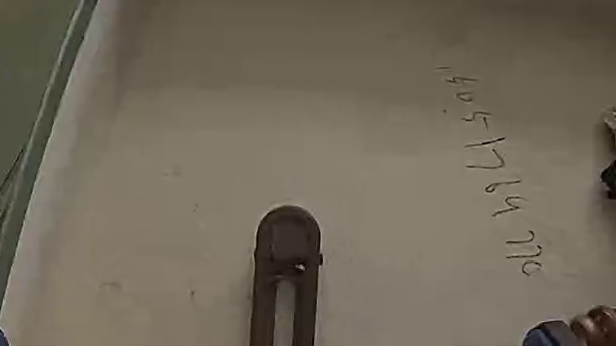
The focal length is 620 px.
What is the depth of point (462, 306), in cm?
14.8
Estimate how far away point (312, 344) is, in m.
0.15
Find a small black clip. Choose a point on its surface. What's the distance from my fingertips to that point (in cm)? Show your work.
Where the fingertips would meet: at (264, 309), depth ≈ 13.1 cm
Small black clip: at (289, 234), depth ≈ 15.1 cm
Ahead = object depth - fingertip depth = 15.1 - 13.1 = 2.0 cm
Right of the fingertips ≈ 0.6 cm
Down from the fingertips ≈ -1.4 cm
Straight-line distance = sqrt(ahead^2 + right^2 + down^2) = sqrt(2.0^2 + 0.6^2 + (-1.4)^2) = 2.5 cm
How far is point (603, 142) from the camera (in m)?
0.16
